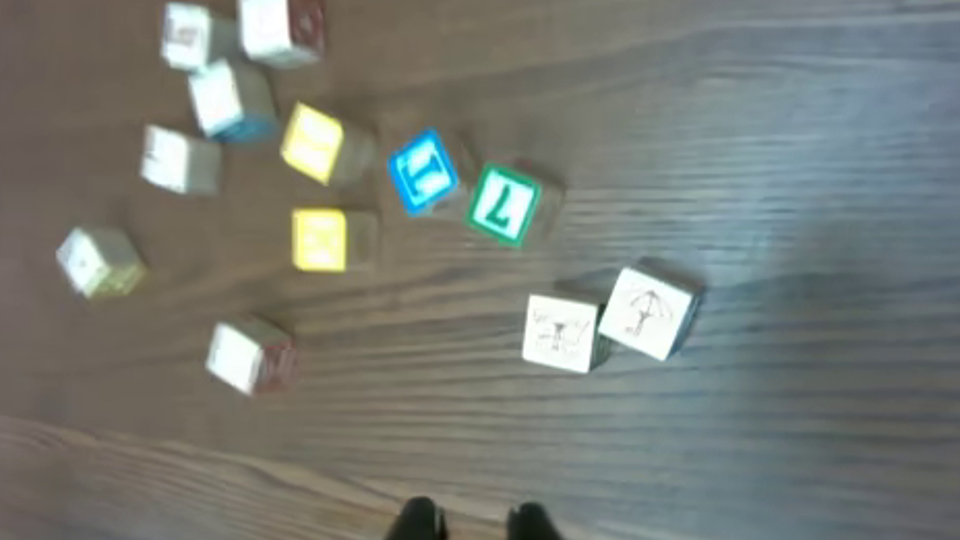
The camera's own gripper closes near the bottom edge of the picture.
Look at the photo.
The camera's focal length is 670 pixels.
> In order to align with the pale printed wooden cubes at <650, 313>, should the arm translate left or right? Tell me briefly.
right
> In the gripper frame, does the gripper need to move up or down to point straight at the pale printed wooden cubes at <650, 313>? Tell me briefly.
Move down.
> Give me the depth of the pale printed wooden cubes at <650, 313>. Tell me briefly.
About 0.273 m from the camera.
